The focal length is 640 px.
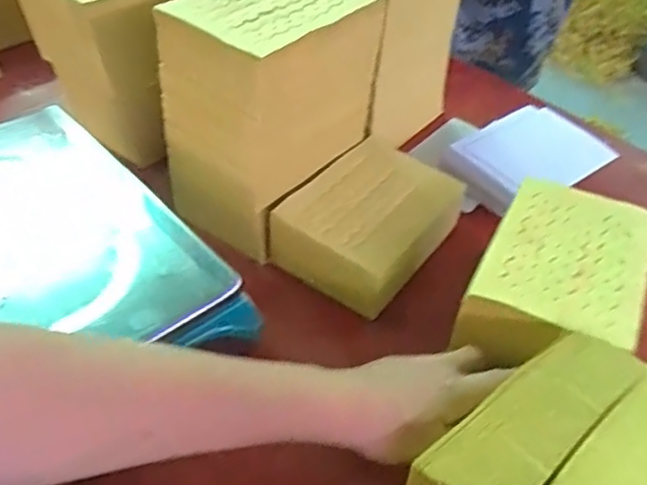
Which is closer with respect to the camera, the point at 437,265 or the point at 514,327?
the point at 514,327

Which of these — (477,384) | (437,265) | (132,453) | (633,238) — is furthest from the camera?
(437,265)

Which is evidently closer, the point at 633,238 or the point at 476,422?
the point at 476,422

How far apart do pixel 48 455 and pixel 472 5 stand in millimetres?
958

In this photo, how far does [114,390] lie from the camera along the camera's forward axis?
33.8 cm

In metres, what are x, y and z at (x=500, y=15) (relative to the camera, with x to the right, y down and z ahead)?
(0.296, -0.380, 1.052)

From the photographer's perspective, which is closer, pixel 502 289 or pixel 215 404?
pixel 215 404

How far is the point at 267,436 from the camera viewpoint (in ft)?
1.254

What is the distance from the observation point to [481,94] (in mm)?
868

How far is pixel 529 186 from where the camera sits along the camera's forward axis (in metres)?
0.559

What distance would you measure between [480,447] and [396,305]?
0.771 feet

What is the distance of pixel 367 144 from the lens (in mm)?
672

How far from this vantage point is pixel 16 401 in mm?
315

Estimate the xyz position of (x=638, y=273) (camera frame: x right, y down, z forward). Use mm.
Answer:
(242, 24, 483)

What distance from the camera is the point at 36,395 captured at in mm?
319

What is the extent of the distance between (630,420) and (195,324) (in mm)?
292

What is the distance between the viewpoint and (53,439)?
0.333 meters

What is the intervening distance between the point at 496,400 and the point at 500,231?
162 mm

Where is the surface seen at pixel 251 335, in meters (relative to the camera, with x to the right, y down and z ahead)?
(-0.056, 0.071, 0.506)

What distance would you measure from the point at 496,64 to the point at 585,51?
175.6cm

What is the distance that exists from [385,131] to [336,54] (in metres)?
0.220

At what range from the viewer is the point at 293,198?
23.68 inches

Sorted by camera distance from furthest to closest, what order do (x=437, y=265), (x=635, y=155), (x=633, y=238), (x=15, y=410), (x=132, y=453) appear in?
(x=635, y=155), (x=437, y=265), (x=633, y=238), (x=132, y=453), (x=15, y=410)
